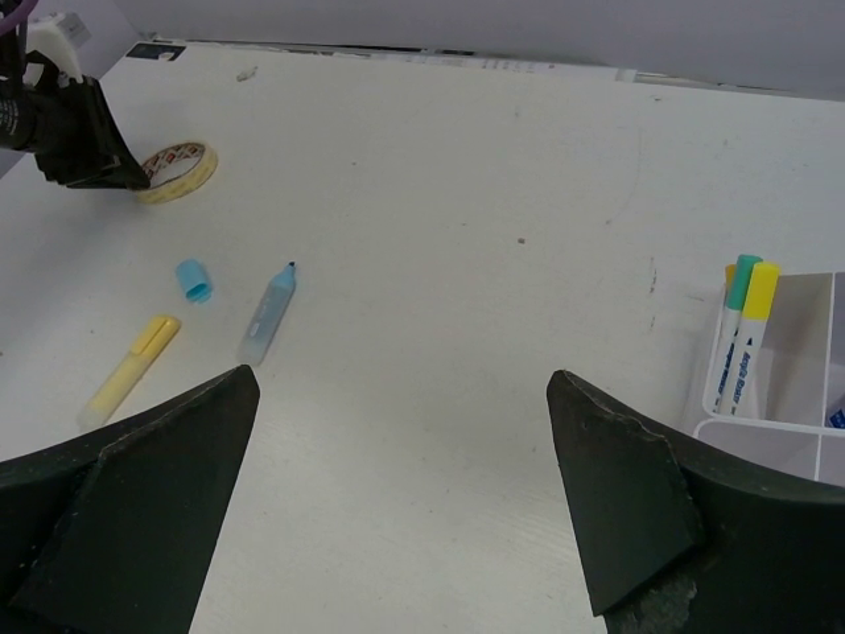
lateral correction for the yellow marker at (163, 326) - left
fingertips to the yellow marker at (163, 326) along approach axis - 212 mm
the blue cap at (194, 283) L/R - left
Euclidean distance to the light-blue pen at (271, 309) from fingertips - 331 mm
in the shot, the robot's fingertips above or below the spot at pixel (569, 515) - above
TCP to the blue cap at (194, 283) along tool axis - 253 mm
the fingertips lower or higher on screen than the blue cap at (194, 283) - lower
